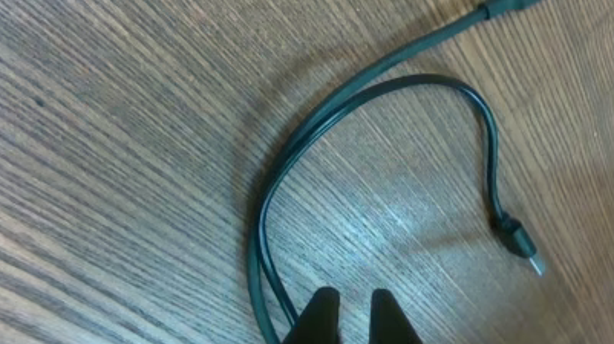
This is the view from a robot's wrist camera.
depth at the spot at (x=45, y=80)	12 cm
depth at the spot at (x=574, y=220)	24 cm
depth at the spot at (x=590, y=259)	26 cm
